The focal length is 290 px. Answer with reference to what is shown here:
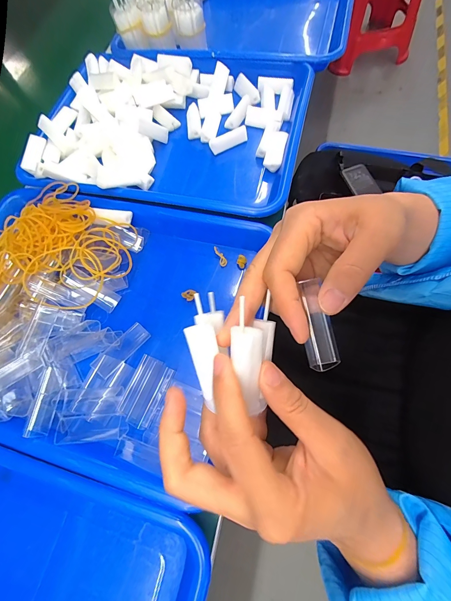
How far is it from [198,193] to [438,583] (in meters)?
0.365

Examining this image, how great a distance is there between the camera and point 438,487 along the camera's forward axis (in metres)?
0.193

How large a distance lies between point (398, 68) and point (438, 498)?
205.8 centimetres

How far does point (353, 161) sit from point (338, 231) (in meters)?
0.549

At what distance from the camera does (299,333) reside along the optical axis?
165mm

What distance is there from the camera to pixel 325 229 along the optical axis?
0.578 ft

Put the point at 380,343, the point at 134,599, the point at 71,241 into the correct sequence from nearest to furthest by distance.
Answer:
the point at 134,599 < the point at 71,241 < the point at 380,343

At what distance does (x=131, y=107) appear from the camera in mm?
374

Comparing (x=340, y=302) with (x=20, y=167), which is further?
(x=20, y=167)

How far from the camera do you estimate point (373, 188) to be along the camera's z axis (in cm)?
58.7

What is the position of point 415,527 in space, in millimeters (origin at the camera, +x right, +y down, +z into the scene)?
(117, 140, 178)

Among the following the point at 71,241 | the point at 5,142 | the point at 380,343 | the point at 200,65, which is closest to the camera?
the point at 71,241

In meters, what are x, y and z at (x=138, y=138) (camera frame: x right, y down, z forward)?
(-0.108, -0.200, 0.357)

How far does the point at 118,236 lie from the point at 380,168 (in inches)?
22.98

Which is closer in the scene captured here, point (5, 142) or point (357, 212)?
point (357, 212)

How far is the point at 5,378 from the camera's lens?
25.7 cm

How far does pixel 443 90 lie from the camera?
138.3 centimetres

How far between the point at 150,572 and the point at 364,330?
0.986 ft

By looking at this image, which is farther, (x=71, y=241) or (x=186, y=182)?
(x=186, y=182)

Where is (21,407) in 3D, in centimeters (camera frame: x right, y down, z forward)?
(-17.2, 9.0, 24.4)

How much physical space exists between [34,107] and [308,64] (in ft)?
5.041

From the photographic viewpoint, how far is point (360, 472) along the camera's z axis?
0.150 metres

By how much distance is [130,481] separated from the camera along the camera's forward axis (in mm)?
215
